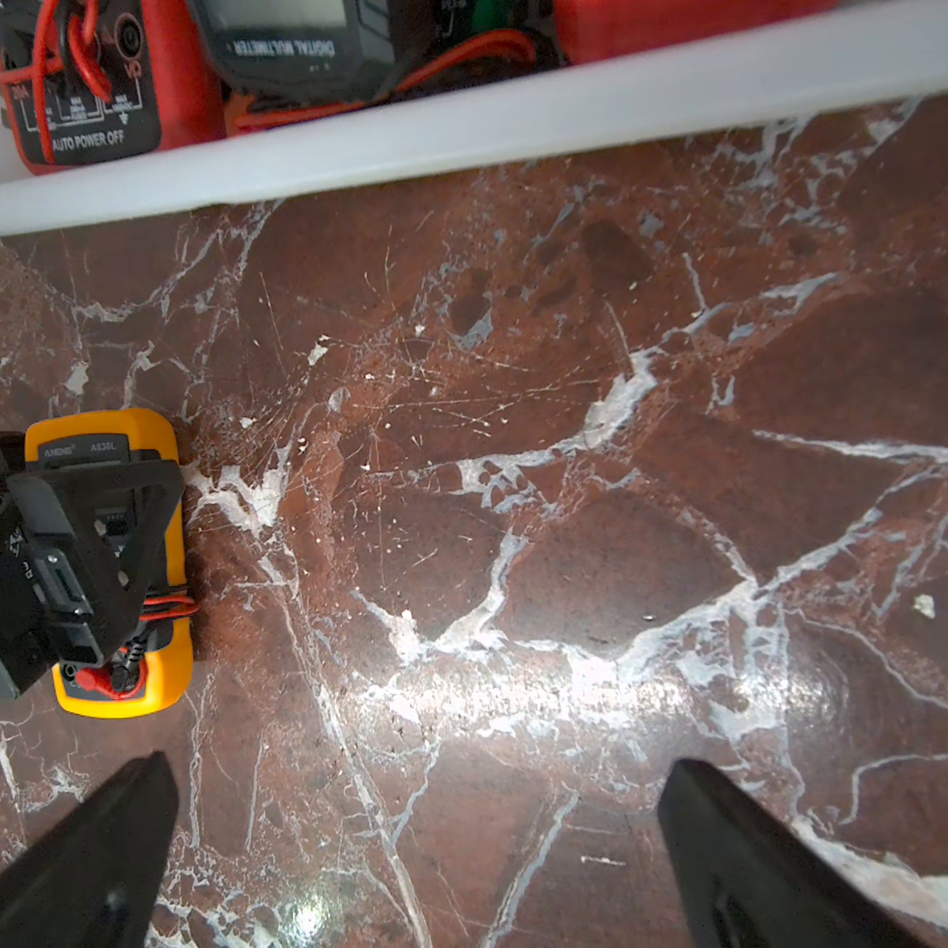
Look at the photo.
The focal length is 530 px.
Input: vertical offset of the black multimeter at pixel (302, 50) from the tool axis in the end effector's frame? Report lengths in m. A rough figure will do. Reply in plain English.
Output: For the arm to point straight at the black multimeter at pixel (302, 50), its up/down shift in the gripper frame is 0.12 metres up.
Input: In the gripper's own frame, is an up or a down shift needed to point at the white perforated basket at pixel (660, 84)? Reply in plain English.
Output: To aim directly at the white perforated basket at pixel (660, 84), the end effector must shift, in its own frame, up.
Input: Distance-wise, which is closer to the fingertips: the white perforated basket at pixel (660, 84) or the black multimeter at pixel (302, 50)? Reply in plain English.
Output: Checking the white perforated basket against the black multimeter at pixel (302, 50), the one nearer my gripper is the white perforated basket.
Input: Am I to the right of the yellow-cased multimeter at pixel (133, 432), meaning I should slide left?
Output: Yes
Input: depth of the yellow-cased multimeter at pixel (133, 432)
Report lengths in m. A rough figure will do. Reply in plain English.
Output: The distance between the camera and the yellow-cased multimeter at pixel (133, 432) comes out to 0.25 metres.
